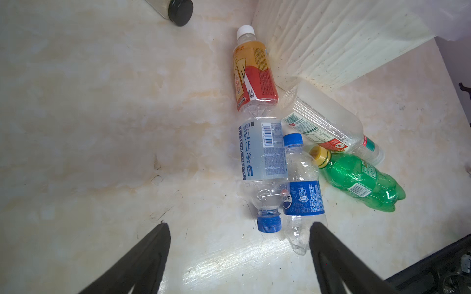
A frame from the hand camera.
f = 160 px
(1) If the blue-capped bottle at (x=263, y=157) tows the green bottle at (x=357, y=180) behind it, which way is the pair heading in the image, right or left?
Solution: left
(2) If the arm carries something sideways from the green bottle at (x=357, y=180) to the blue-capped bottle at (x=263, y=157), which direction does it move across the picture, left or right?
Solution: left
